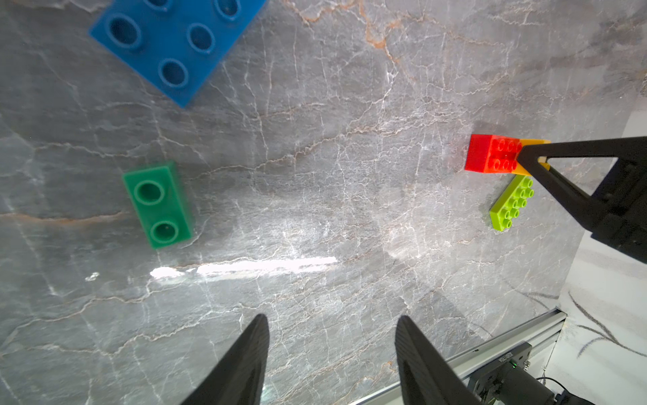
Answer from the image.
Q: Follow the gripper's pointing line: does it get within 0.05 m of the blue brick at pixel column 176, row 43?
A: no
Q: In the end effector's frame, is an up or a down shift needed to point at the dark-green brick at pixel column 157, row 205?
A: up
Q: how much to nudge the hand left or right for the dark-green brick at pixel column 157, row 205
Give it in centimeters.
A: 7.0 to the left
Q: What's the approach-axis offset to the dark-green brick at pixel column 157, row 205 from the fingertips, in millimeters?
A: 19
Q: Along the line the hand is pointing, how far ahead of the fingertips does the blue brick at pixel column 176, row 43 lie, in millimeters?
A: 36
